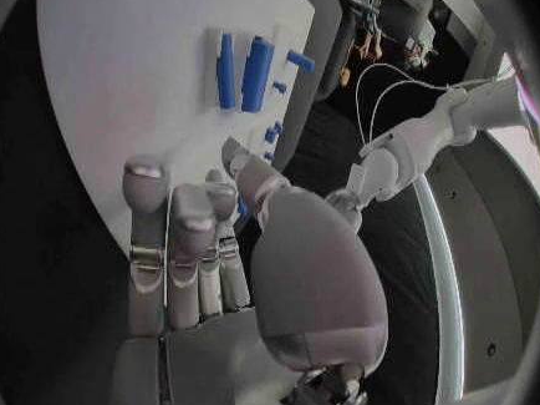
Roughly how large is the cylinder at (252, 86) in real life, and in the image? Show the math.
Actual span ≈ 6.2 cm
Opposite edges: (247, 112), (263, 40)
Span in pixels = √((263 − 247)² + (112 − 40)²) = 74 px
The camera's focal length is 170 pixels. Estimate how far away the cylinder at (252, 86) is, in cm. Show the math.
Distance from the camera = focal length × actual span ÷ span in pixels = 170 × 6.2 ÷ 74 = 14.2 cm
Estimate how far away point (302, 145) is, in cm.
159.8
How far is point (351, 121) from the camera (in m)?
2.492
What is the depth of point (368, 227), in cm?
125.2
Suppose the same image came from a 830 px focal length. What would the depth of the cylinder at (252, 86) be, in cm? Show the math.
Distance from the camera = focal length × actual span ÷ span in pixels = 830 × 6.2 ÷ 74 = 69.5 cm
